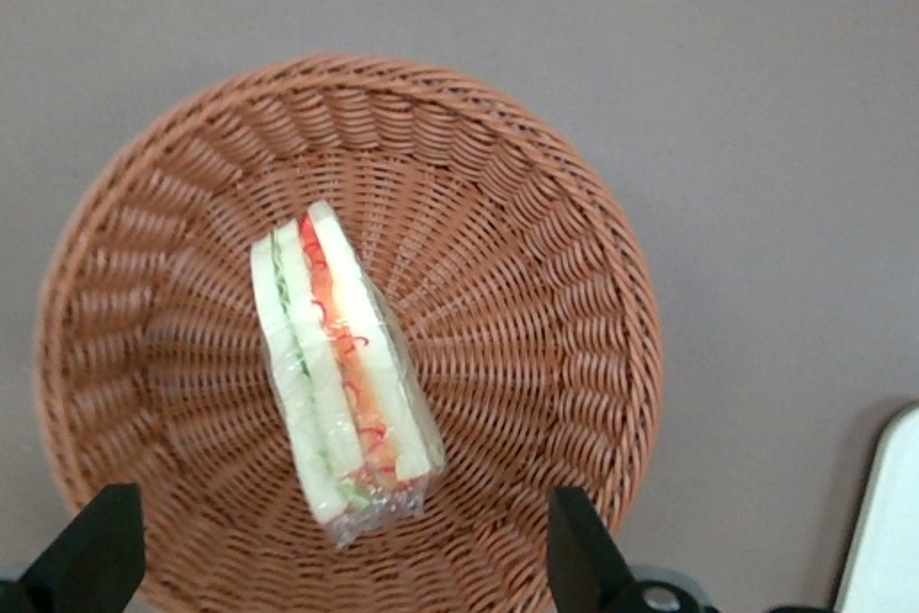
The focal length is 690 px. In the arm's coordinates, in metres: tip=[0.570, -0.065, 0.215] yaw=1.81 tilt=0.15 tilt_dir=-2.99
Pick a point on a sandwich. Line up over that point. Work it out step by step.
Sandwich: pixel (341, 376)
Where the gripper would land: (365, 411)
Offset right in the image ≈ -0.009 m
Offset up in the image ≈ 0.013 m
Image right, in the arm's axes = (cos(yaw), sin(yaw)) = (cos(1.81), sin(1.81)) = (-0.237, 0.972)
Image up, in the arm's axes = (-sin(yaw), cos(yaw)) = (-0.972, -0.237)
Move = offset right × image right + offset up × image up = -0.009 × (-0.237, 0.972) + 0.013 × (-0.972, -0.237) = (-0.011, -0.012) m
Goal = tip + move = (0.570, -0.065) + (-0.011, -0.012) = (0.559, -0.077) m
Distance to move = √((-0.011)² + (-0.012)²) = 0.016 m
Lined up before moving (within 0.02 m)? 0.016 < 0.02, so yes
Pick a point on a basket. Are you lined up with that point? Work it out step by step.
Basket: pixel (168, 214)
Where the gripper would land: (365, 411)
Offset right in the image ≈ -0.100 m
Offset up in the image ≈ 0.082 m
Image right, in the arm's axes = (cos(yaw), sin(yaw)) = (cos(1.81), sin(1.81)) = (-0.237, 0.972)
Image up, in the arm's axes = (-sin(yaw), cos(yaw)) = (-0.972, -0.237)
Move = offset right × image right + offset up × image up = -0.100 × (-0.237, 0.972) + 0.082 × (-0.972, -0.237) = (-0.056, -0.117) m
Goal = tip + move = (0.570, -0.065) + (-0.056, -0.117) = (0.514, -0.182) m
Distance to move = √((-0.056)² + (-0.117)²) = 0.130 m
Lined up (within 0.02 m)? 0.130 ≥ 0.02, so no
